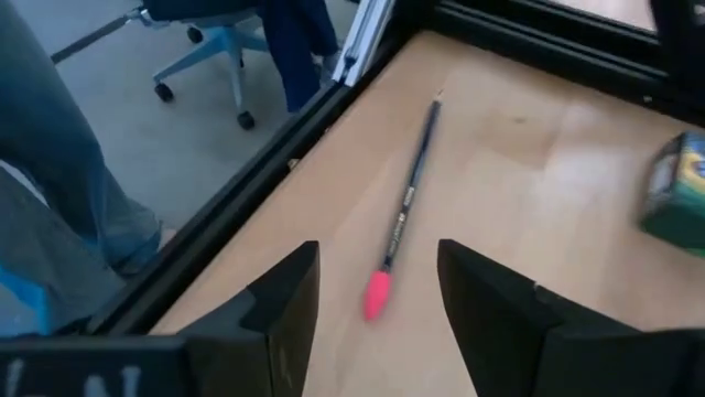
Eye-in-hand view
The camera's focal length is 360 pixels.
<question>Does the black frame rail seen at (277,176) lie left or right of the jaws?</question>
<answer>left</answer>
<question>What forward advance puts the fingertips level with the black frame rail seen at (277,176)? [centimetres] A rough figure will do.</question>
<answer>13</answer>
